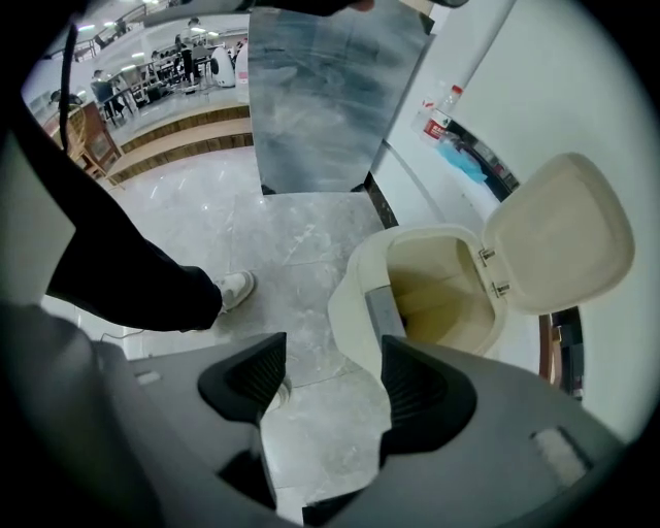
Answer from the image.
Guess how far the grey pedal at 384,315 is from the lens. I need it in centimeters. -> 13.3 cm.
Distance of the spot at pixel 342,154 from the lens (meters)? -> 0.593 m.
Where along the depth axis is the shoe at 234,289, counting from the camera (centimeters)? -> 41.8 cm.
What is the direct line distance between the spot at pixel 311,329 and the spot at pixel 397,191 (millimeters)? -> 628 mm.
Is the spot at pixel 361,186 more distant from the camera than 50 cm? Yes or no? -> Yes.
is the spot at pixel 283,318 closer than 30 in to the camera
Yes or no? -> Yes.
